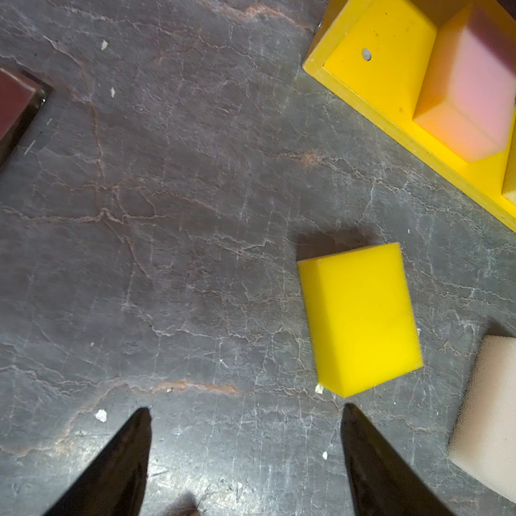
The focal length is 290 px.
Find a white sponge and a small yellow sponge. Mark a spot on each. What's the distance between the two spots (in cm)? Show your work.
White sponge: pixel (508, 407), depth ≈ 23.6 cm
Small yellow sponge: pixel (354, 284), depth ≈ 19.3 cm
Offset across the image ≈ 17.2 cm
Depth offset = 23.6 - 19.3 = 4.3 cm
Total distance = √(offset across the image² + depth offset²) = √(17.2² + 4.3²) = 17.7 cm
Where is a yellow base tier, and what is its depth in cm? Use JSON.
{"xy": [391, 27], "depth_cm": 25.0}
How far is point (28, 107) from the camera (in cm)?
15.8
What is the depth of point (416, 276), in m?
0.25
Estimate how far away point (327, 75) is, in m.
0.23
